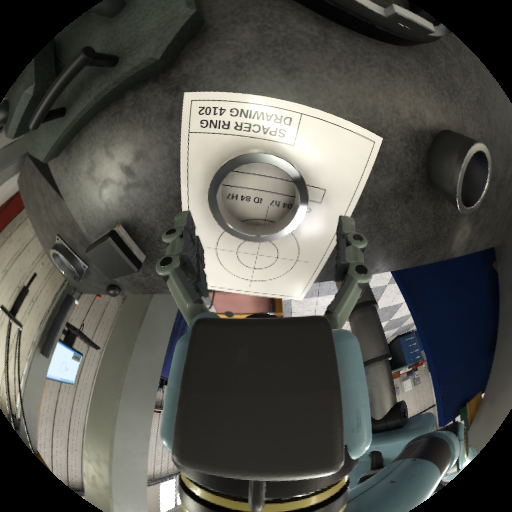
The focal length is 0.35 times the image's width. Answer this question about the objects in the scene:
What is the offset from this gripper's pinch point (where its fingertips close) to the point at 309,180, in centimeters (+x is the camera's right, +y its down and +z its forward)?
(4.9, -5.8, 3.3)

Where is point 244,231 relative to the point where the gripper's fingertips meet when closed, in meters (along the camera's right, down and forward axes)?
(-0.022, -0.005, 0.062)

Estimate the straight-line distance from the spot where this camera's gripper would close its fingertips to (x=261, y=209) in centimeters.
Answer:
6.9

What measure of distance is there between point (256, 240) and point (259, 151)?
100 mm

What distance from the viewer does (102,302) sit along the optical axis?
148.0cm

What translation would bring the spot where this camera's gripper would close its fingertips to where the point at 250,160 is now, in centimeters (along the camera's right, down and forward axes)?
(-1.4, -6.2, 0.2)

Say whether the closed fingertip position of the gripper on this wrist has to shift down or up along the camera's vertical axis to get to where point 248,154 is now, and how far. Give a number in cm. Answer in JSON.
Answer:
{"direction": "up", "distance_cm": 6.6}

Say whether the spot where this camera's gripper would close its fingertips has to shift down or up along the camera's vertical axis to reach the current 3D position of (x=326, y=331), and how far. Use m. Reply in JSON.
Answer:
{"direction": "down", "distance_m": 0.039}

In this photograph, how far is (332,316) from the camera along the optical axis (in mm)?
75

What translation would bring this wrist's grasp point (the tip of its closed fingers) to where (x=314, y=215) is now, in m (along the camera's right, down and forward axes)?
(0.062, -0.025, 0.063)

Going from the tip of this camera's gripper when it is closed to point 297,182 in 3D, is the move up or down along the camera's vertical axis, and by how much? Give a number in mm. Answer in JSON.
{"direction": "up", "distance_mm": 46}

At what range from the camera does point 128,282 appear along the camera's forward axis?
0.324 m

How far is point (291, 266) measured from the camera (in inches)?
10.57

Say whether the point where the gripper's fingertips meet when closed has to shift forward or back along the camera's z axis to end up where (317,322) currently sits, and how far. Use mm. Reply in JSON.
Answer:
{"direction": "back", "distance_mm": 109}

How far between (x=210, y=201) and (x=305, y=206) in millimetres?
98

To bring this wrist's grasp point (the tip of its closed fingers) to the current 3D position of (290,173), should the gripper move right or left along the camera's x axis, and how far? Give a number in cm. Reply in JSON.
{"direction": "right", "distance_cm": 2.3}

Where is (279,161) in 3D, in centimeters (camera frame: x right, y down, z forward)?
(2.1, -8.5, 14.6)

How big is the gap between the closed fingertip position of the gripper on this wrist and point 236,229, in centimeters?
6.5

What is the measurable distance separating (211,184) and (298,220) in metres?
0.098

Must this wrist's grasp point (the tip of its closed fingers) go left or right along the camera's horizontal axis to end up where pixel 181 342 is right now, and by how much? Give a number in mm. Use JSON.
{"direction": "left", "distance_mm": 35}
